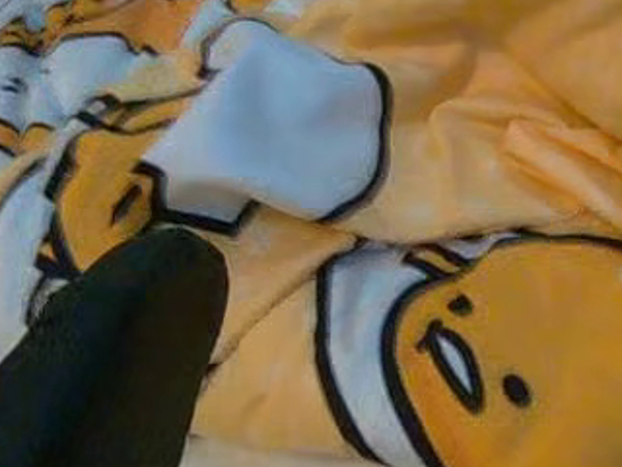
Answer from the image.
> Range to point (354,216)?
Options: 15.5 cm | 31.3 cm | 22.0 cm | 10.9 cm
31.3 cm
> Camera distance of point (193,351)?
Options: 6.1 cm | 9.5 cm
9.5 cm
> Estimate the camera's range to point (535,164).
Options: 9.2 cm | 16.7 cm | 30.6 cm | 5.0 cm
30.6 cm
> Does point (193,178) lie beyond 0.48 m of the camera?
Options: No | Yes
No
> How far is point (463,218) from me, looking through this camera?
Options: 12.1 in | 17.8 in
12.1 in
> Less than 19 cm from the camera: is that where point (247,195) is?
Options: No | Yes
No
